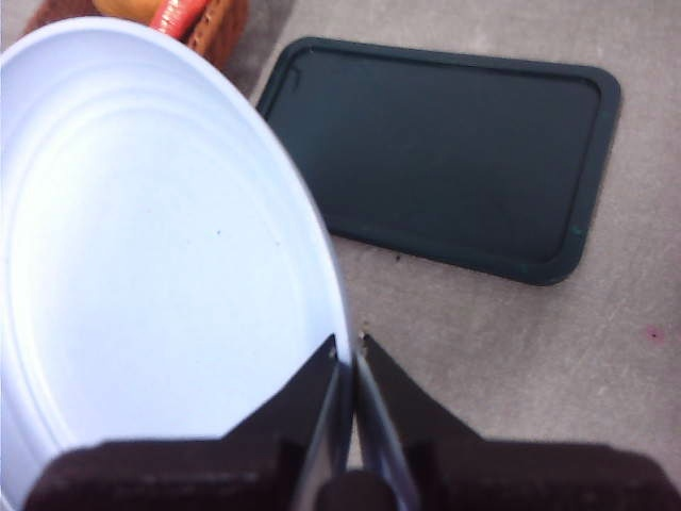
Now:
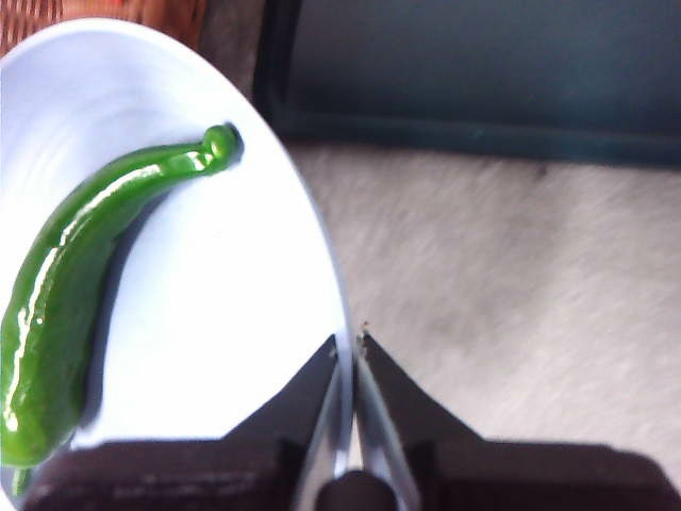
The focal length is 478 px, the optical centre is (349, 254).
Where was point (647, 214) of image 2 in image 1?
[451, 289]
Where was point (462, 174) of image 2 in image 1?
[355, 250]
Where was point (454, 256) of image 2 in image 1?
hidden
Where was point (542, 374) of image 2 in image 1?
hidden
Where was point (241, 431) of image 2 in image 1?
on the gripper
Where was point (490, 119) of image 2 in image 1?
[376, 222]
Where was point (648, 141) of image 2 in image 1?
[456, 248]
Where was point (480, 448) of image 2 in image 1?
on the gripper
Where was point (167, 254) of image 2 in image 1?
[167, 244]
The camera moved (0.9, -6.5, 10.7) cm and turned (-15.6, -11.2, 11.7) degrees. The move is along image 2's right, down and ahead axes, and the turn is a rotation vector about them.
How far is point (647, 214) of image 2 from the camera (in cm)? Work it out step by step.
Match in image 1: (451, 289)
Lens distortion: small
Without the rotation = (451, 289) rotated by (15.6, 11.2, -11.7) degrees = (550, 122)
Shift in x = 550 - 647 = -97 px
Pixels from centre = 550 - 349 = 201 px
Depth = (focal length * move right - pixels from centre * move ahead) / shift = (478 * 0.9 - 201 * 10.7) / (-97) = (430.2 - 2150.7) / (-97) = -1720.5 / (-97) = 17.7 cm
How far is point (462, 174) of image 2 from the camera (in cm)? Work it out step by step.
Match in image 1: (355, 250)
Lens distortion: small
Without the rotation = (355, 250) rotated by (15.6, 11.2, -11.7) degrees = (437, 104)
Shift in y = 104 - 174 = -70 px
Pixels from centre = 104 - 254 = -150 px
Depth = (focal length * move down - pixels from centre * move ahead) / shift = (478 * (-6.5) - (-150) * 10.7) / (-70) = (-3107 - (-1605)) / (-70) = -1502 / (-70) = 21.5 cm
